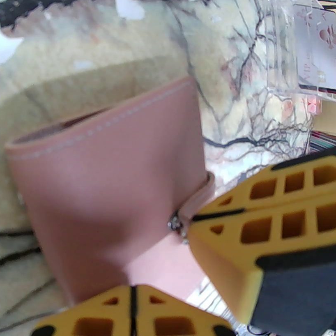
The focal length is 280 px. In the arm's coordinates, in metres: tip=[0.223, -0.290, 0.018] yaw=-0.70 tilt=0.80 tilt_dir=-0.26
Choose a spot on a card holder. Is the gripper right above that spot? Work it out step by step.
Card holder: at (109, 187)
Spot straight below the gripper: (97, 272)
Gap right in the picture ≈ -0.009 m, ignoring height (the point only appears right of the landing spot because of the viewpoint)
Gap up in the picture ≈ 0.040 m
Picture right, in the arm's axes = (cos(yaw), sin(yaw)) = (cos(-0.70), sin(-0.70)) = (0.765, -0.644)
Picture up, in the arm's axes = (-sin(yaw), cos(yaw)) = (0.644, 0.765)
Move = gap right · picture right + gap up · picture up = -0.009 · (0.765, -0.644) + 0.040 · (0.644, 0.765) = (0.019, 0.036) m
New position = tip + move = (0.223, -0.290) + (0.019, 0.036) = (0.242, -0.254) m
Distance to move = √(0.019² + 0.036²) = 0.041 m
Lined up (within 0.02 m)? 0.041 ≥ 0.02, so no
